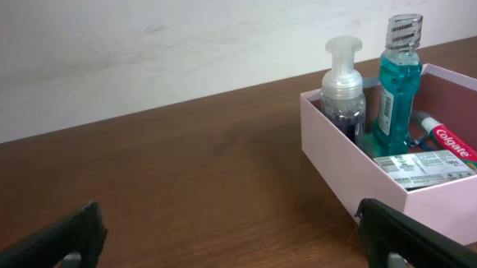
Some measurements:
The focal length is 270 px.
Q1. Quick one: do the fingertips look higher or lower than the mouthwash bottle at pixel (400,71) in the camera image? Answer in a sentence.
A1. In the camera image, the fingertips appear lower than the mouthwash bottle at pixel (400,71).

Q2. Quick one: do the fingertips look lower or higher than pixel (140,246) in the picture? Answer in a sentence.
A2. In the picture, the fingertips appear higher than pixel (140,246).

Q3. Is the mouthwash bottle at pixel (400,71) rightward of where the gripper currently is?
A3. yes

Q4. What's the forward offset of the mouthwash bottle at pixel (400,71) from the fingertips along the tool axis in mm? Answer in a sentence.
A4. Measured along the approach axis, the fingertips are short of the mouthwash bottle at pixel (400,71) by 214 mm.

